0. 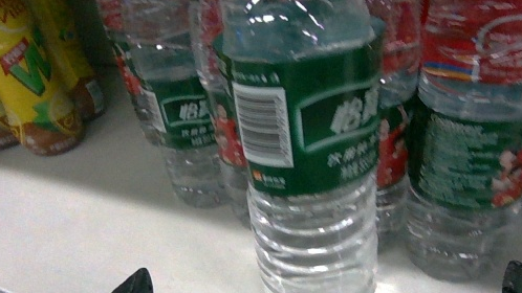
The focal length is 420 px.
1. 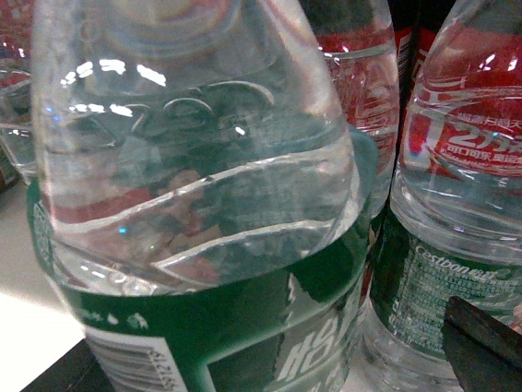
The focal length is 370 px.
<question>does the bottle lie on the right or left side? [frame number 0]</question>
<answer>Right.</answer>
